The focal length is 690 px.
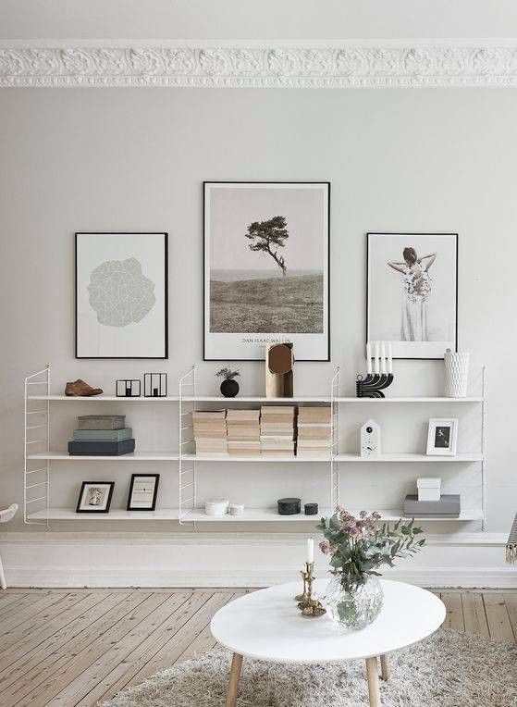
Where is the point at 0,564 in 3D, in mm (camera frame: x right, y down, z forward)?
(-1513, 1239, 4027)

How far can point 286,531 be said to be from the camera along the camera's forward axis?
13.6ft

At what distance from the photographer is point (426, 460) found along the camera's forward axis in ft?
13.0

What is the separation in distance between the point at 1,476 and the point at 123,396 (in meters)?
0.92

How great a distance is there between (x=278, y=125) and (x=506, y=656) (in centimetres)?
311

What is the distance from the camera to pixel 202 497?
4195 millimetres

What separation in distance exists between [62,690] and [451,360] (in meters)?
2.64

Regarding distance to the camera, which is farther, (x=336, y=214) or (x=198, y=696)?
(x=336, y=214)

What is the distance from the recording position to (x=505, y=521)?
414 cm

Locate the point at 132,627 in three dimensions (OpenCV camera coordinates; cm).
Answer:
(-63, 138, 346)

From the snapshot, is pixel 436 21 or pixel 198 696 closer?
pixel 198 696

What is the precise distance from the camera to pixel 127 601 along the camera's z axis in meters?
3.86

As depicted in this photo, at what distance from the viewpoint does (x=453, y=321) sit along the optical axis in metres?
4.12

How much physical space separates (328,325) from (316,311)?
0.11m

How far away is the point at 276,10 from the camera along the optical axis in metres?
3.66

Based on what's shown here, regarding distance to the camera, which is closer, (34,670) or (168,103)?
(34,670)

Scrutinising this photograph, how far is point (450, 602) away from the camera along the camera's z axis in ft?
12.4

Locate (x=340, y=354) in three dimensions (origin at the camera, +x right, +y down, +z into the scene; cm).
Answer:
(50, 1, 416)

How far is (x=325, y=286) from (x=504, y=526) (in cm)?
180

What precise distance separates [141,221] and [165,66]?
0.94 m

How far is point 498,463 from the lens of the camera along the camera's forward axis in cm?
414
